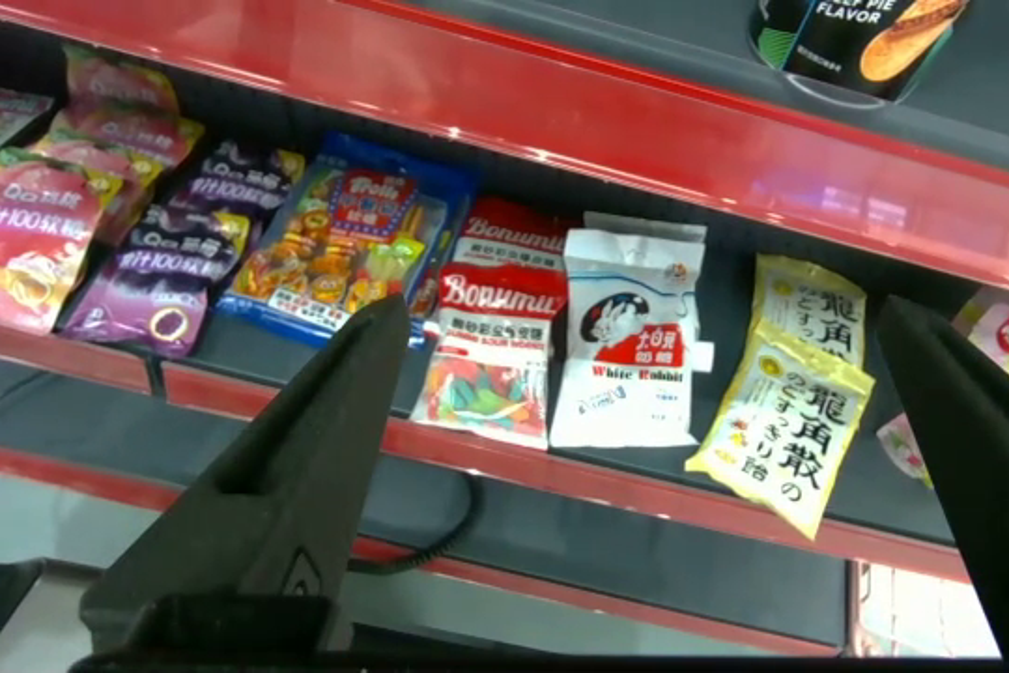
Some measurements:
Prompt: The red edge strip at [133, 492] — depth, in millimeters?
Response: 893

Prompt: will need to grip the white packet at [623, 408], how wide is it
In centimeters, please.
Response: 12.1

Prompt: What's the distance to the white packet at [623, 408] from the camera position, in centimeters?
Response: 58.3

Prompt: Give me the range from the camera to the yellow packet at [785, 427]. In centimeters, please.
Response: 60.5

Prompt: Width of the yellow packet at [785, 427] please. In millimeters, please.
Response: 127

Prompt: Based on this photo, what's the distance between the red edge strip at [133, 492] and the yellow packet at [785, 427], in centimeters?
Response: 92.0

